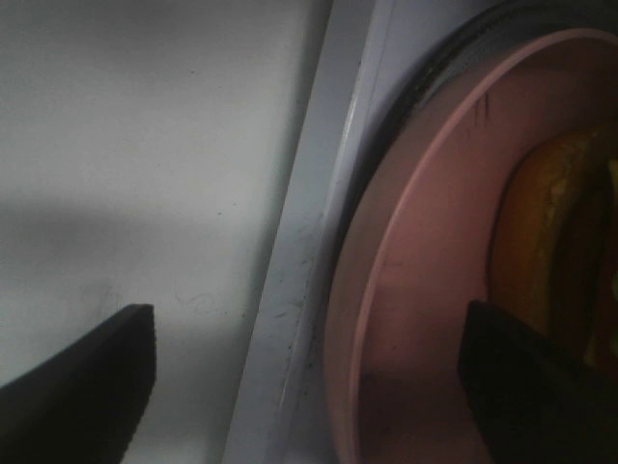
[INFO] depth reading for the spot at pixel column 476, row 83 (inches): 5.6
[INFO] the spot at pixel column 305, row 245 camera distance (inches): 6.7
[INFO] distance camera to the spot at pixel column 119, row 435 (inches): 3.9
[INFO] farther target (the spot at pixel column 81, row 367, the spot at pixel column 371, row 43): spot at pixel column 371, row 43
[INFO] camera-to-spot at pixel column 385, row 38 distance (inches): 6.8
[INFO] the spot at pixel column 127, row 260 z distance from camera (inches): 6.9
